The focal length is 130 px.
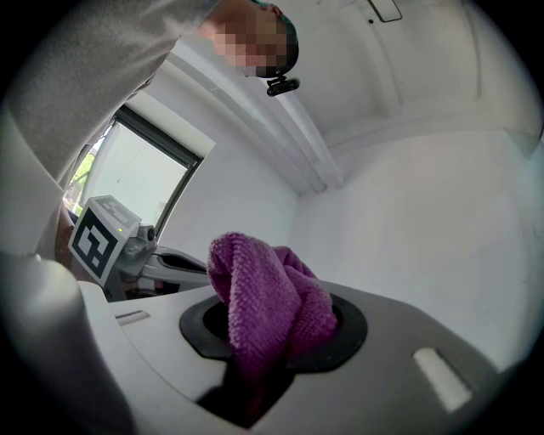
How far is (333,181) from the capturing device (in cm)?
100.2

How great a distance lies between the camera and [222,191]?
31.78 inches

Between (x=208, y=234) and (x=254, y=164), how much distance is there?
2.100 ft

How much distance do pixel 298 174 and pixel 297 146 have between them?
264mm

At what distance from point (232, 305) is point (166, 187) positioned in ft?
3.98

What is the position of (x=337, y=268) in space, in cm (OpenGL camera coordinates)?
(43.3, -35.6, -79.7)

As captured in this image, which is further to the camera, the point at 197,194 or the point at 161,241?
the point at 197,194

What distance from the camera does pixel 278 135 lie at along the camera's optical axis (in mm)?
806

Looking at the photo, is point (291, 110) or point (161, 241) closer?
point (161, 241)

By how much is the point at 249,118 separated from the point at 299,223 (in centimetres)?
95.7

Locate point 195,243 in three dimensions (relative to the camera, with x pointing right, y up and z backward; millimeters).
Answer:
(-456, -153, -670)

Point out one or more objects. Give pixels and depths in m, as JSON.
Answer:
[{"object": "cloth", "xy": [269, 302], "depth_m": 0.052}]

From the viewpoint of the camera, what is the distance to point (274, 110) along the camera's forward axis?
2.296ft

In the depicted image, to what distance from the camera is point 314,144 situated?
0.77 metres

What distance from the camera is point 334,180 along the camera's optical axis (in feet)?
3.25

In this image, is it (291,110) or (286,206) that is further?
(286,206)

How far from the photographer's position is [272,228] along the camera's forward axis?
108.1 centimetres

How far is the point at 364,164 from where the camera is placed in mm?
950
